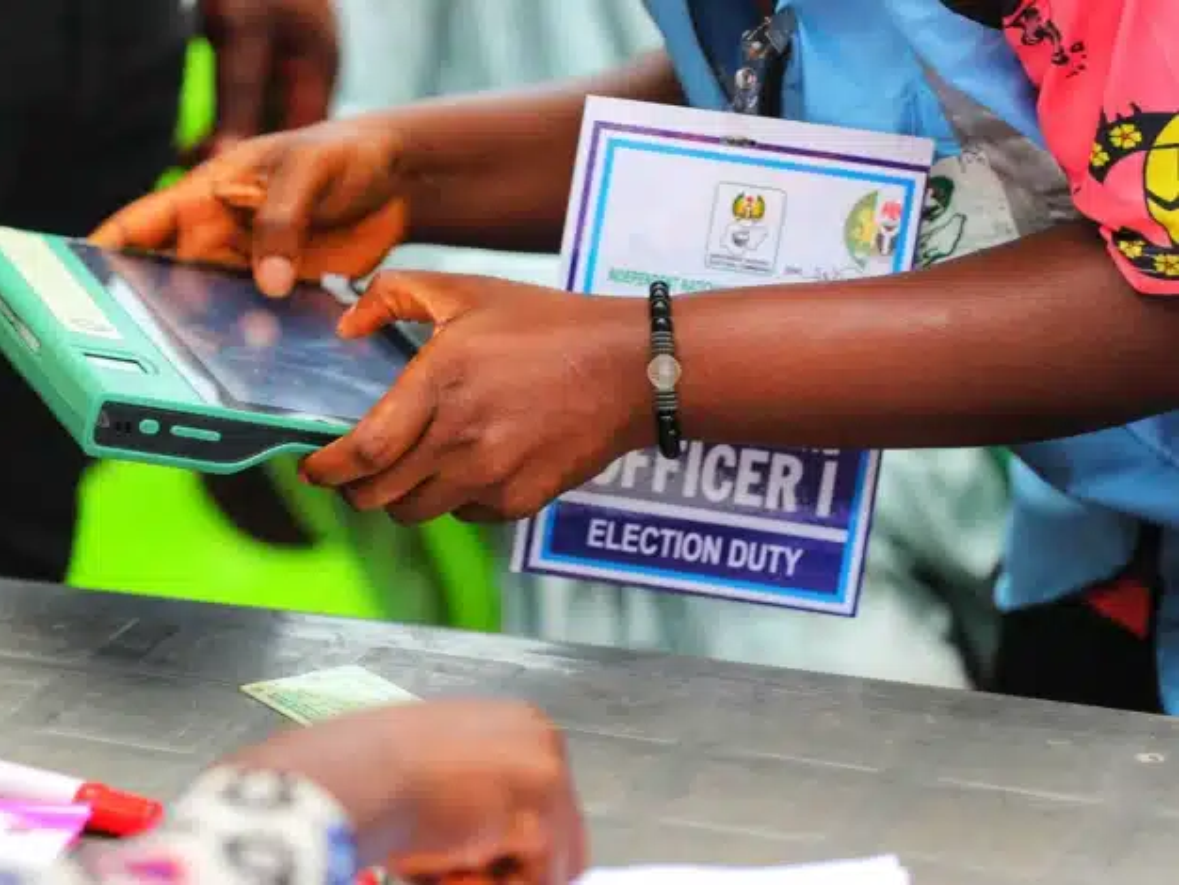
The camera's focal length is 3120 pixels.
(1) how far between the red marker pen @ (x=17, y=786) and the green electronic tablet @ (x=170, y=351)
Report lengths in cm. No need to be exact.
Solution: around 24 centimeters
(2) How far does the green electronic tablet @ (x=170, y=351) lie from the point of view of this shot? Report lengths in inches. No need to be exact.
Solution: around 53 inches
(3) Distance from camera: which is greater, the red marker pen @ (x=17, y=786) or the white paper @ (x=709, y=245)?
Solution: the white paper
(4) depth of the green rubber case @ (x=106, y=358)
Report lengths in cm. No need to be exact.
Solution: around 131 centimeters
